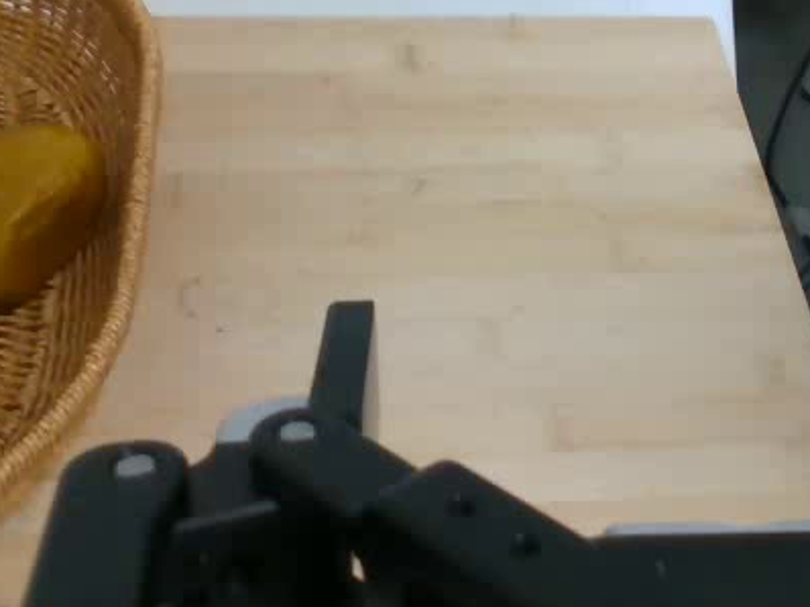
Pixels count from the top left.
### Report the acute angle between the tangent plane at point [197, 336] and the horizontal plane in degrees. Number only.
1

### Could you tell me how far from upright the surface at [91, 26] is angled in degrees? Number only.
18

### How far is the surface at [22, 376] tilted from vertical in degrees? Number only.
85

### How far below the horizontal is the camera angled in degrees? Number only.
54

